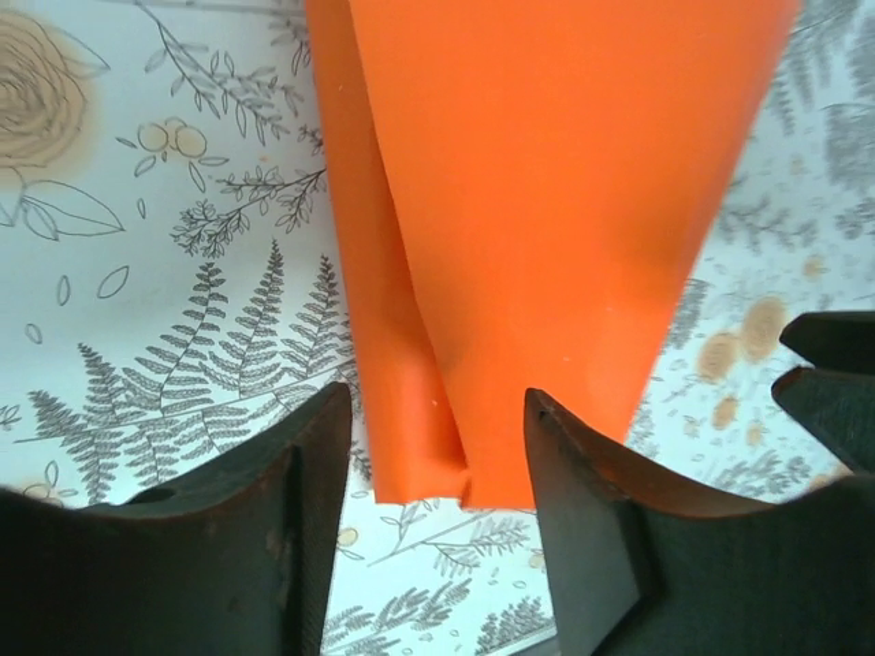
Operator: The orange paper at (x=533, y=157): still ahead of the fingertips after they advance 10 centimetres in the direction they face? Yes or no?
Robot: no
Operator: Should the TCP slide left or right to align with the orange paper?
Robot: right
